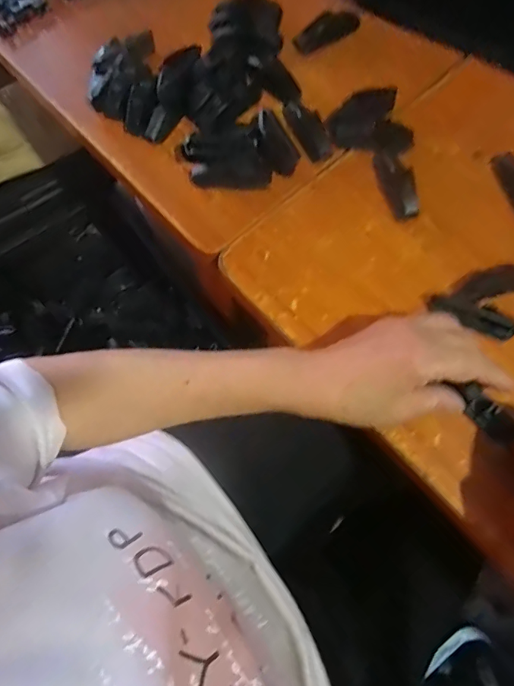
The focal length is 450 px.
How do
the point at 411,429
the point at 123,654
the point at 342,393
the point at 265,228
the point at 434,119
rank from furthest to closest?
the point at 434,119 > the point at 265,228 > the point at 411,429 > the point at 342,393 > the point at 123,654

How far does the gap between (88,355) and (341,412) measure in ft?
0.64

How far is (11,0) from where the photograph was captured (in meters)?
0.51

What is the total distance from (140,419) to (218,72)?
35.4 centimetres

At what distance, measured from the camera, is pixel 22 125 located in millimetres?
757

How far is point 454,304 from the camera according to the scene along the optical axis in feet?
1.24

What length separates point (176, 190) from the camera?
1.411 feet

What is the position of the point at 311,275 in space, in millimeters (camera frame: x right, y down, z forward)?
(48, -59, 395)

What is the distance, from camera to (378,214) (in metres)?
0.41

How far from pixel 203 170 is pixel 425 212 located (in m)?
0.21

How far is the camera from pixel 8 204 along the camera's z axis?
0.80 metres

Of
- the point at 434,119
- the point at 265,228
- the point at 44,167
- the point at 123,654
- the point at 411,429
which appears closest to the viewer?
the point at 123,654

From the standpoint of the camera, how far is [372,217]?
41.2 cm

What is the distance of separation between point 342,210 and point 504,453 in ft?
0.80

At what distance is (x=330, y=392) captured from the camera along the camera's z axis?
31.3cm

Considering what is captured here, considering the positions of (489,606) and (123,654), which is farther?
(489,606)

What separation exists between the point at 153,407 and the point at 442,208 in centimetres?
31.0

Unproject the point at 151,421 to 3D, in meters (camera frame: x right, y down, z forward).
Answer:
(-0.080, 0.059, 0.340)

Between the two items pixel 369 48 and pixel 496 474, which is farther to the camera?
pixel 369 48

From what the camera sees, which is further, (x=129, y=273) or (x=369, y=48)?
(x=129, y=273)

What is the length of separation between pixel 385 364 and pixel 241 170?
233 mm

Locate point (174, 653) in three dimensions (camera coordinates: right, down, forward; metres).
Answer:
(-0.042, 0.159, 0.228)

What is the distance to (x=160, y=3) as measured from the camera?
0.54 metres
